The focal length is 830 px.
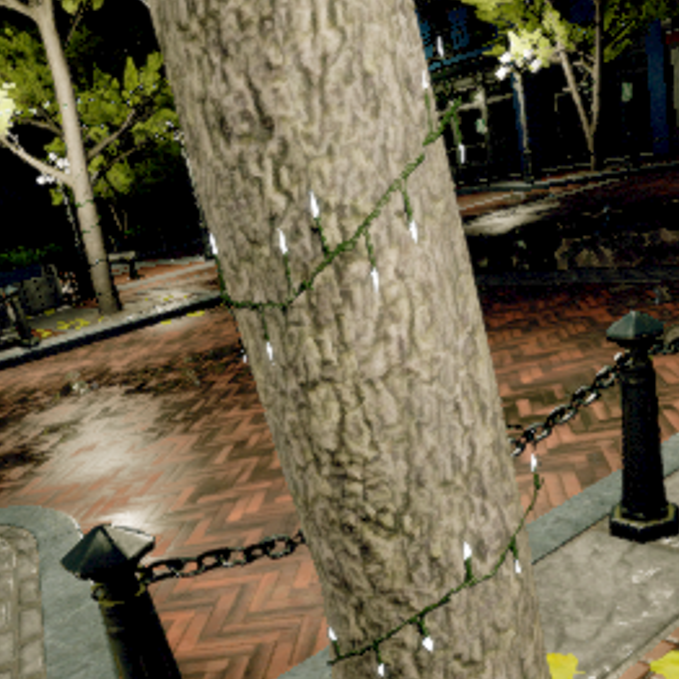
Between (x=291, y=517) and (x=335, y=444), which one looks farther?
(x=291, y=517)

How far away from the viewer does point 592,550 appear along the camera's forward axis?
3041mm

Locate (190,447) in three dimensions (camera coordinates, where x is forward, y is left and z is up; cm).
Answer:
(607, 109, -83)

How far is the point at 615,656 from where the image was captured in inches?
93.3

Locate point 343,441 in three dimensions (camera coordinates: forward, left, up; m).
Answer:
(1.02, -0.01, -0.13)

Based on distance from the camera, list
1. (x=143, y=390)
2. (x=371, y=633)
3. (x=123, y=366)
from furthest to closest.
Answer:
1. (x=123, y=366)
2. (x=143, y=390)
3. (x=371, y=633)

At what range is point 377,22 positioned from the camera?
3.22 feet

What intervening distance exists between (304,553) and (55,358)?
867 cm

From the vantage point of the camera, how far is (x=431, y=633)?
41.7 inches

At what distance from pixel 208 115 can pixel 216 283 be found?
583 inches

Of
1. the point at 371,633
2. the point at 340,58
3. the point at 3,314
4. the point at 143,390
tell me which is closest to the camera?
the point at 340,58

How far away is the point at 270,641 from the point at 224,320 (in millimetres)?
9001

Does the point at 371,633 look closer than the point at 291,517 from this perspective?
Yes

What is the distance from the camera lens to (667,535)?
3014 millimetres

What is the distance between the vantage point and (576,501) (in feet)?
11.4

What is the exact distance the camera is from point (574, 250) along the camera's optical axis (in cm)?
1143

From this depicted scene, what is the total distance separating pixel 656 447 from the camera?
9.87 feet

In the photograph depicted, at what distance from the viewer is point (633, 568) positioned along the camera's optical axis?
9.35ft

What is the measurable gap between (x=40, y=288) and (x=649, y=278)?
39.6ft

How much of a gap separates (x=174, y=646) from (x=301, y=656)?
601 millimetres

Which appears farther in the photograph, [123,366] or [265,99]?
[123,366]

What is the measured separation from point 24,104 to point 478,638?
591 inches

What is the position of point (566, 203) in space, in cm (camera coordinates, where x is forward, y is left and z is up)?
(1803, -480, 270)
